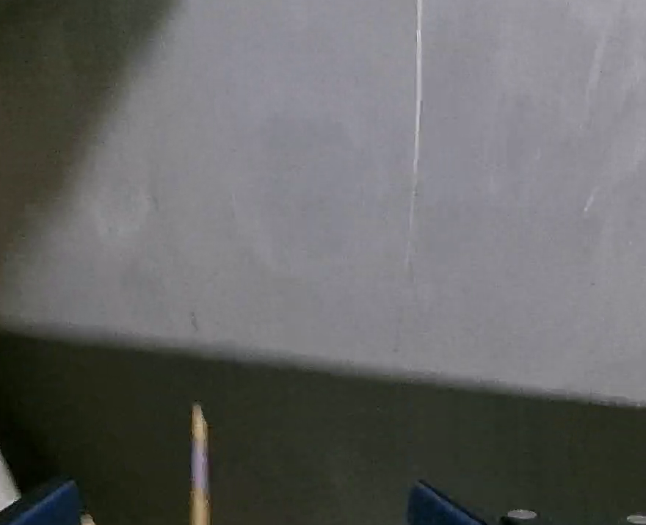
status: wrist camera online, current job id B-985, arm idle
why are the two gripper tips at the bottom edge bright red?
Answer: they're blue, not red
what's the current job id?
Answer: the current job id is B-985.
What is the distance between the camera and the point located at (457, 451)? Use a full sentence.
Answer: Along the camera's viewing axis, the point located at (457, 451) is 32.0cm out.
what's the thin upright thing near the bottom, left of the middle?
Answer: it's a thin tan stick with a pointed end, a bit like a pencil.
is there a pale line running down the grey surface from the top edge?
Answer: yes, a thin pale line runs down from the top, right of the middle.
